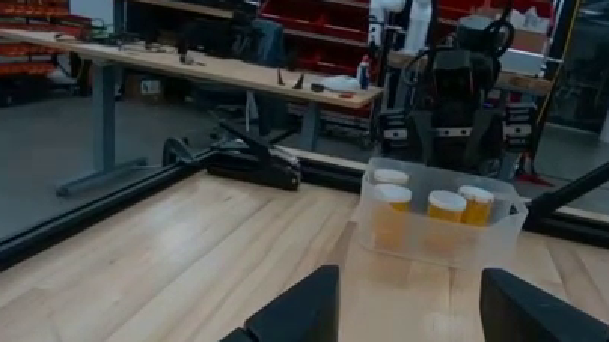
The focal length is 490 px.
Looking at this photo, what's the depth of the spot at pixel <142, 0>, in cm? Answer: 417.5 cm
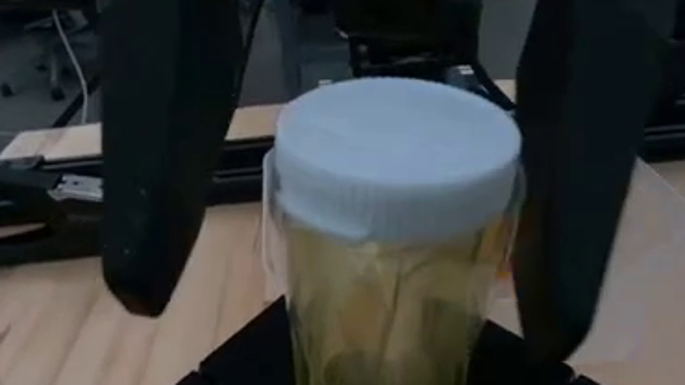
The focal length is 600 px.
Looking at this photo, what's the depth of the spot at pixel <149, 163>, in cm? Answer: 7.1 cm
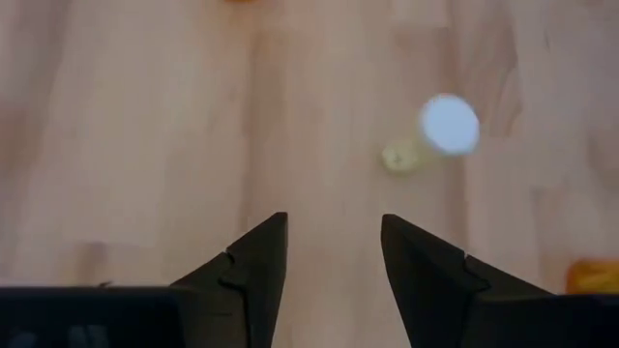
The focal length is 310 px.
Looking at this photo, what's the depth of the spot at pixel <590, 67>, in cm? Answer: 23.3 cm
